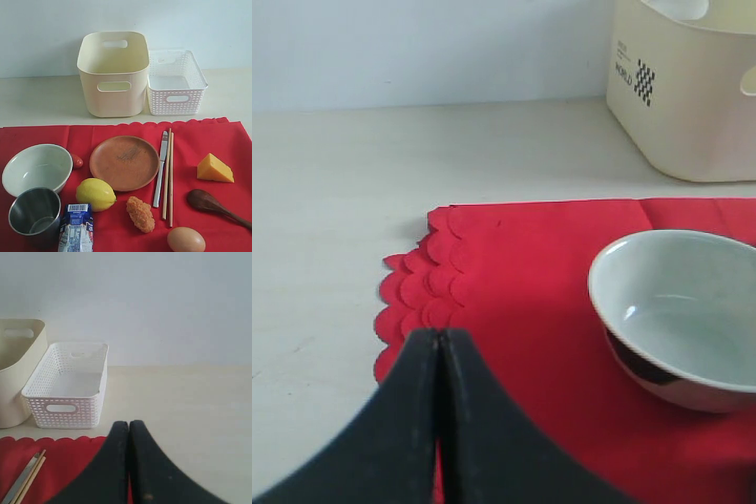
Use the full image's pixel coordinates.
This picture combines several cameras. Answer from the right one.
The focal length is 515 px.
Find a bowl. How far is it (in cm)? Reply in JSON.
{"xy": [691, 316], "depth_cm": 32.6}
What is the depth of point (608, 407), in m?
0.29
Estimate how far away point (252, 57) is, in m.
0.62
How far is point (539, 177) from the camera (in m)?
0.51
